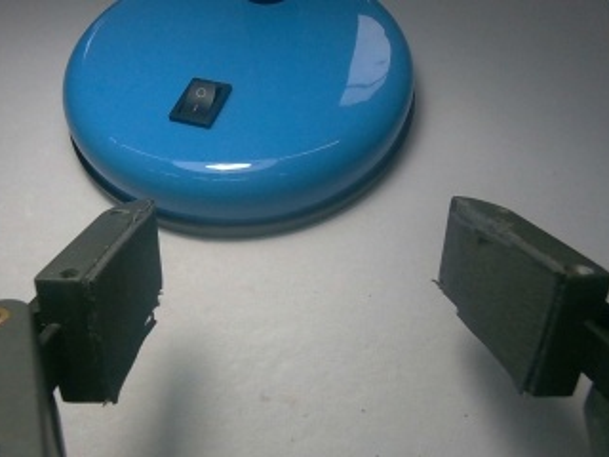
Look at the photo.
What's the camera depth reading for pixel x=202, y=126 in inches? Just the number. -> 5.4
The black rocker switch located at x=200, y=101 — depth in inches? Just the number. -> 5.5
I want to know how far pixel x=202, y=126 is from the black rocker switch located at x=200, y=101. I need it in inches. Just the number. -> 0.4
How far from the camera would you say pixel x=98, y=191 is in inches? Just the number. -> 5.9
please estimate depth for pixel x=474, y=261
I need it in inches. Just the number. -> 3.5
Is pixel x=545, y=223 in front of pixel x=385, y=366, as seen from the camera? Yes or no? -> no
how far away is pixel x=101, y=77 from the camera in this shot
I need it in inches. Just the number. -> 5.8
